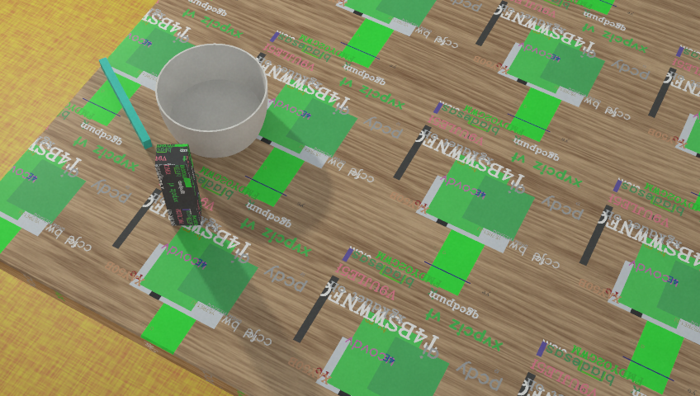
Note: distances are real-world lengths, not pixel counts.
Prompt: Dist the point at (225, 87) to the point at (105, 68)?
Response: 5.4 in

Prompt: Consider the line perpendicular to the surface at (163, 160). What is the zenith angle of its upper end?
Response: 0°

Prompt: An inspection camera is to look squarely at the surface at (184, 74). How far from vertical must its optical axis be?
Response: 82°

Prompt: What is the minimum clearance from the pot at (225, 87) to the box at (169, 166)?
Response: 2.0 in

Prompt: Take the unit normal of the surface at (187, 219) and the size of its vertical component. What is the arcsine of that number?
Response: 0°

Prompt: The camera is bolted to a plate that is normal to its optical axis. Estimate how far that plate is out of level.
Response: 31°

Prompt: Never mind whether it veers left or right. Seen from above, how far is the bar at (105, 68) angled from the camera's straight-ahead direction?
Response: 31°

